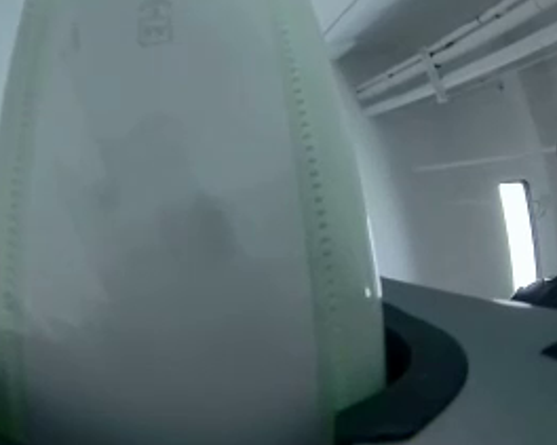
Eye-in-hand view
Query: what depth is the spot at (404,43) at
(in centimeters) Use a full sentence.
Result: The spot at (404,43) sits 244.0 cm from the camera.
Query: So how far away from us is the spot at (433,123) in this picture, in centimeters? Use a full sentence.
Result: In this image, the depth of the spot at (433,123) is roughly 256.5 cm.
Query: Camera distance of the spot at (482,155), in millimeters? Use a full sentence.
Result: The depth of the spot at (482,155) is 2622 mm.
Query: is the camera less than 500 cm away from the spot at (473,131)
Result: Yes.
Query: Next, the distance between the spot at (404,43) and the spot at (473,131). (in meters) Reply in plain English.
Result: Straight-line distance, the spot at (404,43) to the spot at (473,131): 0.949 m.
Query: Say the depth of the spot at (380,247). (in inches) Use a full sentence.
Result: The z-distance from the camera to the spot at (380,247) is 100.8 in.
